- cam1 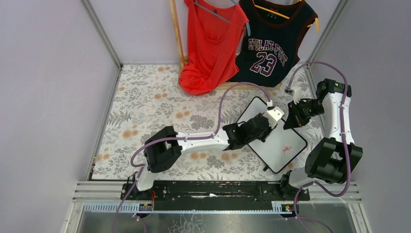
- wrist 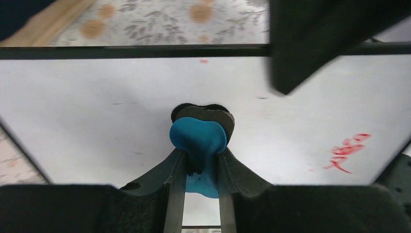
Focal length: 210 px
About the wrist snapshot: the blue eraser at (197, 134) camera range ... 0.117 meters.
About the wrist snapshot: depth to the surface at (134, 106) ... 0.130 meters.
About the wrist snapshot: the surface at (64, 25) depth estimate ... 0.333 meters.
